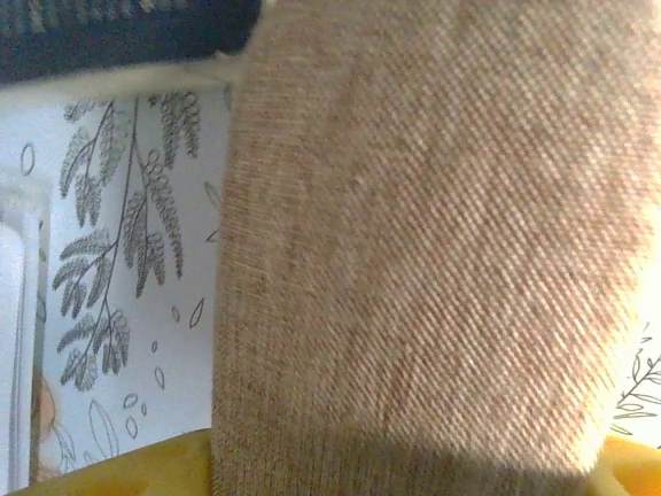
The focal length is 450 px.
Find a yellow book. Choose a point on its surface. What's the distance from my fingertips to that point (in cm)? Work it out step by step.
Where the fingertips would meet: pixel (376, 446), depth: about 9.3 cm
Yellow book: pixel (436, 230), depth: about 5.6 cm
Forward = object depth - fingertip depth = 5.6 - 9.3 = -3.7 cm
Right of the fingertips: about 0.7 cm
Down from the fingertips: about -4.1 cm
Straight-line distance = sqrt(forward^2 + right^2 + down^2) = sqrt((-3.7)^2 + 0.7^2 + (-4.1)^2) = 5.6 cm
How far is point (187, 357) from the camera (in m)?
0.114
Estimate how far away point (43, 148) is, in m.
0.107
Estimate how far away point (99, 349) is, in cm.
12.1
